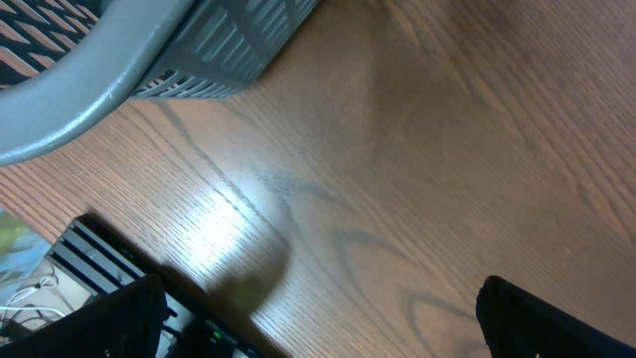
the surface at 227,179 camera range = 37.3 centimetres.
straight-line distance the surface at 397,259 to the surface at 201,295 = 24.0 centimetres.
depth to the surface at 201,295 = 39.0 centimetres.
